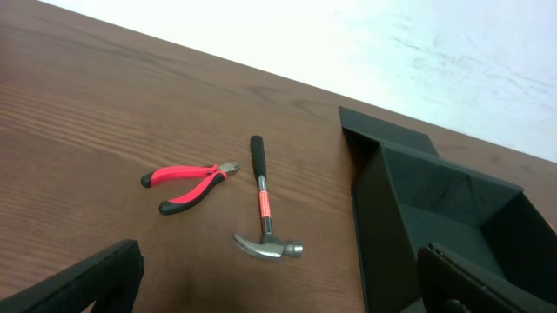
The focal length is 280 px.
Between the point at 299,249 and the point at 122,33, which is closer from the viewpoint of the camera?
the point at 299,249

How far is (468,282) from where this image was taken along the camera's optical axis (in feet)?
0.23

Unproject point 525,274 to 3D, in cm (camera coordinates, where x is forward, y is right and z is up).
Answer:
(32.6, 28.5, -13.7)

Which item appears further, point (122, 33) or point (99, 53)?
point (122, 33)

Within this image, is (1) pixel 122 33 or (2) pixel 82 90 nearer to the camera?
(2) pixel 82 90

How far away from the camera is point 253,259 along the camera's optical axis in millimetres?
263

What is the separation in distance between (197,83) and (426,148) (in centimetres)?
43.7

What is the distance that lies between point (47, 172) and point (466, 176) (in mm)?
460

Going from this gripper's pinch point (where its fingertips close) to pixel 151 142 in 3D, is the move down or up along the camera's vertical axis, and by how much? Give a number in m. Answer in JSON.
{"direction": "up", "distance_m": 0.052}

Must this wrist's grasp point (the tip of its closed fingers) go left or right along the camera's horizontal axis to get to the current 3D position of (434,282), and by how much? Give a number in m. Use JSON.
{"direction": "right", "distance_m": 0.048}

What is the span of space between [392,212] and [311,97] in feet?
1.13

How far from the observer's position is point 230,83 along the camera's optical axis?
1.671 feet

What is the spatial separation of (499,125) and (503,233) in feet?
1.24

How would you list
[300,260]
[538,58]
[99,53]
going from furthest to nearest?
1. [538,58]
2. [99,53]
3. [300,260]

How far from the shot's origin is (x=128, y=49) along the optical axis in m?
0.49

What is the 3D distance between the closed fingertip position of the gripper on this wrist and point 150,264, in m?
0.18

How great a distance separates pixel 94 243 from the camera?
0.759 ft

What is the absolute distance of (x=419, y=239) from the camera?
342 mm

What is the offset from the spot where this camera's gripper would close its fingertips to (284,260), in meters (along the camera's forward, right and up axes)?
(0.177, 0.004, -0.066)

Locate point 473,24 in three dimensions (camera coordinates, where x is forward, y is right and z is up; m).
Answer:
(0.511, 0.352, 0.242)

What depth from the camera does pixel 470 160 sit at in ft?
1.83

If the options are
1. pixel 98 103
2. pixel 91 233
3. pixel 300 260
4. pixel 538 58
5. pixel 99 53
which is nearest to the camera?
pixel 91 233

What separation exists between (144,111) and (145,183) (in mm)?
137

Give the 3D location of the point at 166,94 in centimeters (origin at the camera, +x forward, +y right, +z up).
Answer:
(42.4, -17.2, 9.5)

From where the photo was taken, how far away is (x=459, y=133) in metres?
0.65

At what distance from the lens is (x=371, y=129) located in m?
0.53

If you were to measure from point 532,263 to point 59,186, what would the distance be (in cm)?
51.0
